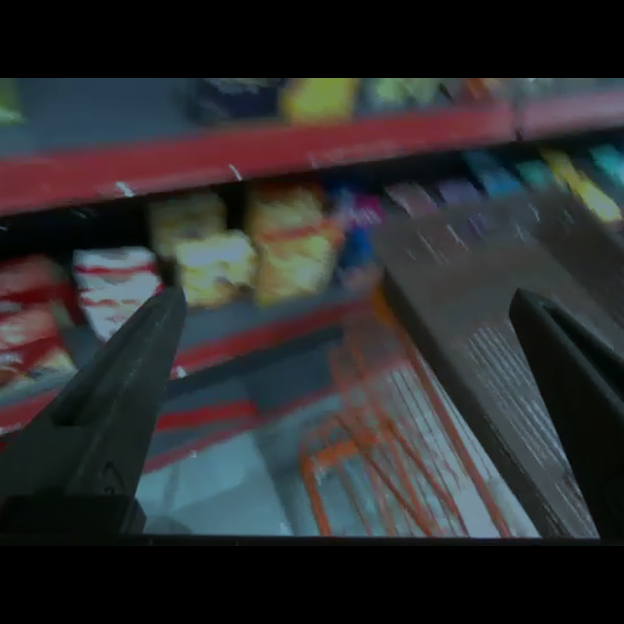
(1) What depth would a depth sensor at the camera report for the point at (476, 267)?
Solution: 22.1 inches
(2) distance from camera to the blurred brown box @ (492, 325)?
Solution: 20.1 inches
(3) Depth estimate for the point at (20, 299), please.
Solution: 23.6 inches
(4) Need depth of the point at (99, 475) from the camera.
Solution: 2.8 inches
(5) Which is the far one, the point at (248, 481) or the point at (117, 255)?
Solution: the point at (248, 481)
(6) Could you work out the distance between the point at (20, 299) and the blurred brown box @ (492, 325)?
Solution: 25.4 inches
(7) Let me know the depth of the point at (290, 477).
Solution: 40.4 inches
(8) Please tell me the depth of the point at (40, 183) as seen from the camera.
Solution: 13.1 inches
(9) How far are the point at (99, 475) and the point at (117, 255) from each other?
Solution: 24.2 inches
